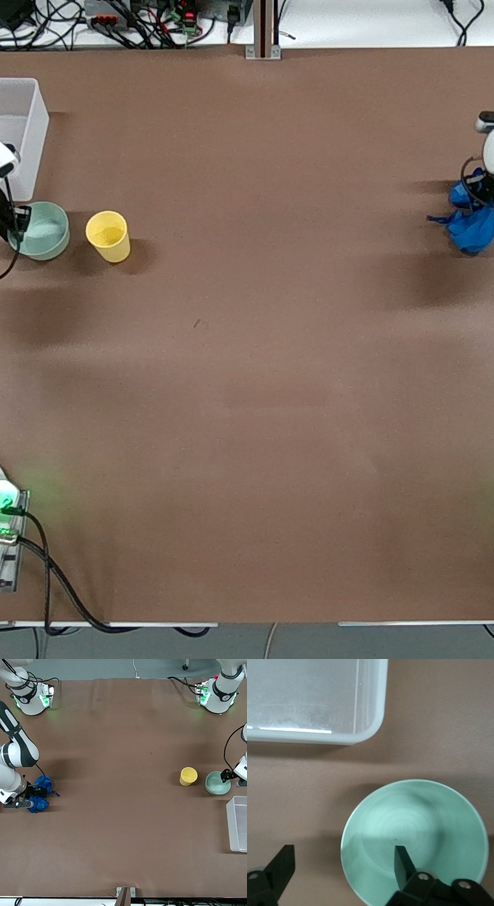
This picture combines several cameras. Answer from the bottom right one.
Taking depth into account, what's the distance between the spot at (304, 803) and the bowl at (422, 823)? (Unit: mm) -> 121 mm
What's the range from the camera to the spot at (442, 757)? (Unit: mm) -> 202 mm
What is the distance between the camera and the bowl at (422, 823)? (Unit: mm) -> 205 mm
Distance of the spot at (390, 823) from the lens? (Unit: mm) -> 203 mm
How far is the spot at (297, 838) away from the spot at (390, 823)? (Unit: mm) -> 95 mm
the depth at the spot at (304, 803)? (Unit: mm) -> 195 mm
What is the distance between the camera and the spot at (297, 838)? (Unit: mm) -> 198 mm
